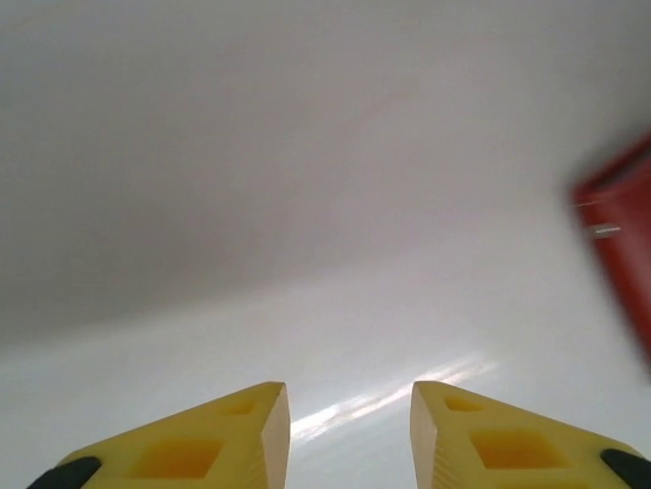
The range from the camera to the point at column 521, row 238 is 7.5 inches.
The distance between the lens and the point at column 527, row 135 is 7.4 inches.
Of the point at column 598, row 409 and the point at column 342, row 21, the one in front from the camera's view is the point at column 342, row 21.
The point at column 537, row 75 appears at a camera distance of 7.4 inches.
